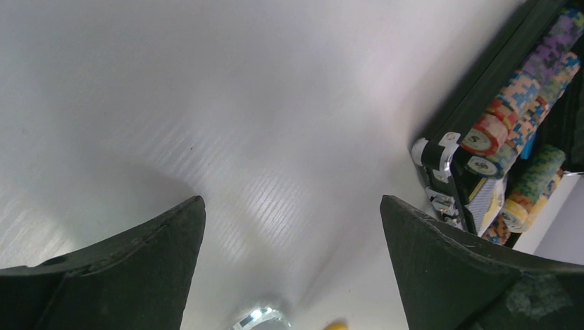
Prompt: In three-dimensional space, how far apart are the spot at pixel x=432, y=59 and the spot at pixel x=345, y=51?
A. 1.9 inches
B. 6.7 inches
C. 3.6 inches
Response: C

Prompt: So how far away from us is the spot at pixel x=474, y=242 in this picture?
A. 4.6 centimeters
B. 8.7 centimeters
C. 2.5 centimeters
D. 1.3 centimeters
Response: B

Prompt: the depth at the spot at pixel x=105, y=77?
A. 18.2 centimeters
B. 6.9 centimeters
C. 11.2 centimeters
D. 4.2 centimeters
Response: C

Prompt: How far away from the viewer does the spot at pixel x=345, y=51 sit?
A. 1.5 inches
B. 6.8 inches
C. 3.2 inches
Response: B

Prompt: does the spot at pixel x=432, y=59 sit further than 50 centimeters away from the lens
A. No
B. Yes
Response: A

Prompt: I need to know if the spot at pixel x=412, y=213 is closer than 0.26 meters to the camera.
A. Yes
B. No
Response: A

